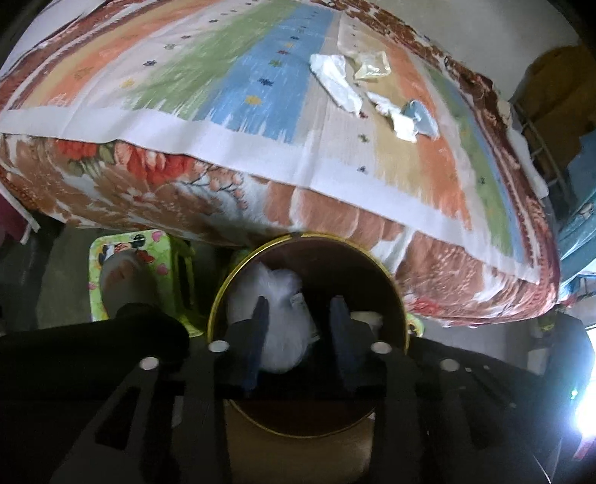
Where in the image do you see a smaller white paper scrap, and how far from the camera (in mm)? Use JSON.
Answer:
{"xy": [395, 116], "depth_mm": 307}

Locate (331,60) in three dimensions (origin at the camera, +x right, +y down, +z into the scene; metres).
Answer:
(0.054, -0.297, 0.295)

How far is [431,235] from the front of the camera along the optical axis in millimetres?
278

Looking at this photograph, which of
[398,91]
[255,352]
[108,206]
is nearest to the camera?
[255,352]

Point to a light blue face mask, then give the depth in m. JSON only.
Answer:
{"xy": [423, 118], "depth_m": 0.319}

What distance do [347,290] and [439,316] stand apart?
287 millimetres

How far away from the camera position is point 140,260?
0.401 meters

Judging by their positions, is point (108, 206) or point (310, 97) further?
point (108, 206)

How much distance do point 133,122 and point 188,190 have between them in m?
0.110

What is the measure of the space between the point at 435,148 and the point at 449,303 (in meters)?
0.295

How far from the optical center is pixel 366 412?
22.2cm

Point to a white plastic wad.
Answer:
(277, 323)

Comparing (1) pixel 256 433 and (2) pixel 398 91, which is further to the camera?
(2) pixel 398 91

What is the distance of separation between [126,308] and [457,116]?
92.2 centimetres

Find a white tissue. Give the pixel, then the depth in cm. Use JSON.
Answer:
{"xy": [336, 82], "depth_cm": 29.1}

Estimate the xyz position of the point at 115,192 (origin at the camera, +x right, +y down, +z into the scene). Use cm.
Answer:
(-25.5, -7.2, 24.8)

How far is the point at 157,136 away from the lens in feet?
0.638

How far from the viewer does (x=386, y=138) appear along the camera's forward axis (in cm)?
29.6

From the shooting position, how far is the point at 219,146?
0.703 feet

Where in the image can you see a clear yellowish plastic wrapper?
(372,65)

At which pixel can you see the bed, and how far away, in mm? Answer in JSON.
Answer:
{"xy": [227, 65], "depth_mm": 257}

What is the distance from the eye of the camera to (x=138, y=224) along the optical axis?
423 mm

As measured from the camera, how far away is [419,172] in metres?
0.298
